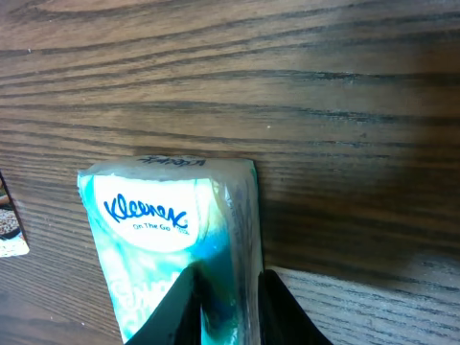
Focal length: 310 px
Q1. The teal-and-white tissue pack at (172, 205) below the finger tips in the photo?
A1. No.

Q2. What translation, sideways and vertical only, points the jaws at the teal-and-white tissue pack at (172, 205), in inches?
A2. 0.7 inches to the left, 1.0 inches up.

